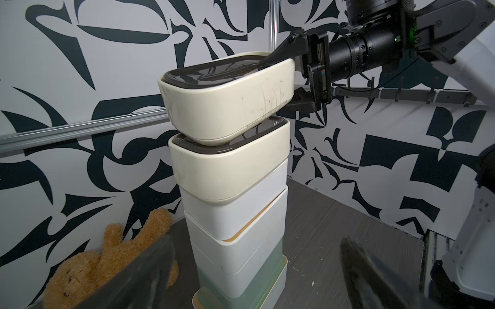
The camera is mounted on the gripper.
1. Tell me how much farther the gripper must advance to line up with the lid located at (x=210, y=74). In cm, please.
About 16.5cm.
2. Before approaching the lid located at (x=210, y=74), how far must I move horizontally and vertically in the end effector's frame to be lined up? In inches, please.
Move 2.0in to the left and 2.7in up.
